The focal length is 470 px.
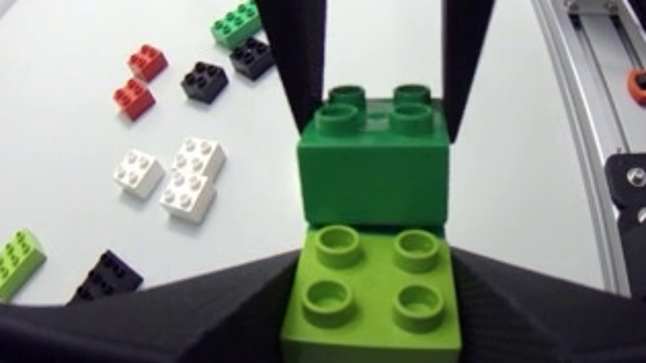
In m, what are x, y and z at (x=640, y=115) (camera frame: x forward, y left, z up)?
(0.271, -0.223, 0.042)

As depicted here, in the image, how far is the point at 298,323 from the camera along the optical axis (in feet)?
0.268

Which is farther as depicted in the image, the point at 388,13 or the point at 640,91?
the point at 388,13

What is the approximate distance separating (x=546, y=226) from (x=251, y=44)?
302 mm

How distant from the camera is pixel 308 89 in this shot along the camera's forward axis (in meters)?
0.106

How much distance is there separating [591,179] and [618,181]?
1.42 inches

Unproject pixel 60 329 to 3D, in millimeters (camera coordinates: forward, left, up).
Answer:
(43, 29, -17)

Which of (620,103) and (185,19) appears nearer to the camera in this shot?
(620,103)

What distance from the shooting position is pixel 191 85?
0.411 metres

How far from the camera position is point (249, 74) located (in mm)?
415

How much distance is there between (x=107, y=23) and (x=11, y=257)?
34.7cm

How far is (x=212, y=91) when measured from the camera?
0.413 meters

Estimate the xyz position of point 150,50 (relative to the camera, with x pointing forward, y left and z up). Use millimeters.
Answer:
(451, 183, 132)

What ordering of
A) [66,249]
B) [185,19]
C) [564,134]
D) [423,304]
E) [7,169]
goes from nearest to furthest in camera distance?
[423,304], [564,134], [66,249], [7,169], [185,19]

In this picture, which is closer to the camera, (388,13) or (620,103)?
(620,103)

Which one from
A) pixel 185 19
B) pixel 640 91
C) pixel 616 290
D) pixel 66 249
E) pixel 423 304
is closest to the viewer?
pixel 423 304

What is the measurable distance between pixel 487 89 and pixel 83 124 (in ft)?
1.309

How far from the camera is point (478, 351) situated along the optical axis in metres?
0.068

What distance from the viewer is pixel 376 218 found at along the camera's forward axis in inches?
4.01

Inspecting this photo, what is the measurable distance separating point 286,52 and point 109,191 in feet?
1.105

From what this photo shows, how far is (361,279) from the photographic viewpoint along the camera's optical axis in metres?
0.090

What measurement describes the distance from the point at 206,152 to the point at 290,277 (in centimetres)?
28.6

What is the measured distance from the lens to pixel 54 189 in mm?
402
